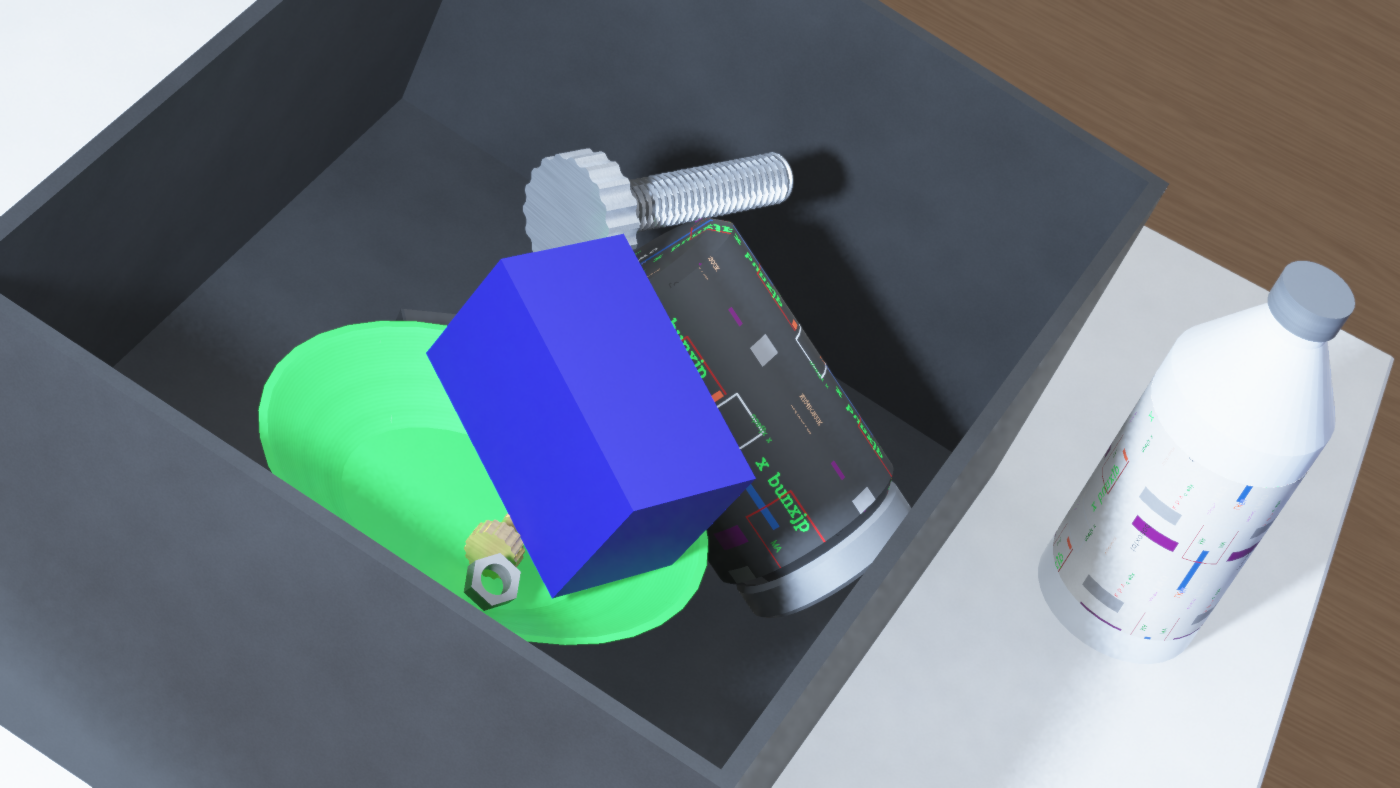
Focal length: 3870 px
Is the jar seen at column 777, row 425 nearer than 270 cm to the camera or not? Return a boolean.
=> True
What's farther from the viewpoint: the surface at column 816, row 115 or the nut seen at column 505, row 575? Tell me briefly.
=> It's the surface at column 816, row 115.
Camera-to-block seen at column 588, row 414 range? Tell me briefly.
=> Somewhere near 127 cm.
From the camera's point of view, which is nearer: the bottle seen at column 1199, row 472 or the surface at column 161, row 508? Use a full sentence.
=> It looks like the surface at column 161, row 508 is nearer.
